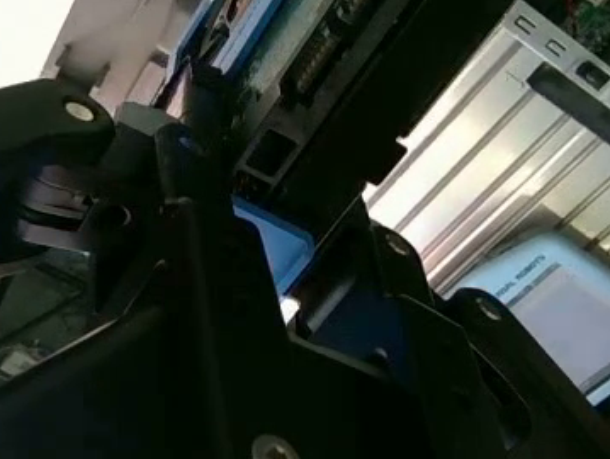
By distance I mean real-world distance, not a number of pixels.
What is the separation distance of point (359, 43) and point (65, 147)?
56mm

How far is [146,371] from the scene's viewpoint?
7.9 centimetres

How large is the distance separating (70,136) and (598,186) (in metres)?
0.60

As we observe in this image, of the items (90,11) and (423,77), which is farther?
(90,11)

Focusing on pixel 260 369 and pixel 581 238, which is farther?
pixel 581 238

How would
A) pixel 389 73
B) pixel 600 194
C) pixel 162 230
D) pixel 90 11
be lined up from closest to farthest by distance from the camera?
1. pixel 162 230
2. pixel 389 73
3. pixel 90 11
4. pixel 600 194

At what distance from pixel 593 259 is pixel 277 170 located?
0.57 meters

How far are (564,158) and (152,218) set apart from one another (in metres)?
0.56

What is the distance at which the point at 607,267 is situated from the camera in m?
0.65

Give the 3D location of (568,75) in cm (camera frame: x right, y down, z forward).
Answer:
(13.9, -8.2, 37.1)

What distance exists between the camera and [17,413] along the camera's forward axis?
6.6 centimetres

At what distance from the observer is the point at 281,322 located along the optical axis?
0.09 meters

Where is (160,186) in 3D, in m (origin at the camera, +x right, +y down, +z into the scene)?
(-0.024, -0.007, 0.109)

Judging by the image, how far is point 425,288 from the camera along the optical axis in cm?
12.7

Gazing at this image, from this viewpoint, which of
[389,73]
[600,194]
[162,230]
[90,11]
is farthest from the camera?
[600,194]

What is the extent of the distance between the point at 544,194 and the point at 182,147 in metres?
0.56

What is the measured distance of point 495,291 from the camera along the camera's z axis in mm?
638

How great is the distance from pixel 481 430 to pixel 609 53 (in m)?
0.50

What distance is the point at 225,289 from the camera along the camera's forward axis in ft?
0.29

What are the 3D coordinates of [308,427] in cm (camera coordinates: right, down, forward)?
(0.0, 2.2, 7.6)

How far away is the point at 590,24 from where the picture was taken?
20.40 inches

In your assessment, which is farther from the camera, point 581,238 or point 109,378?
point 581,238

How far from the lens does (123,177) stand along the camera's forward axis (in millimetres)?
115
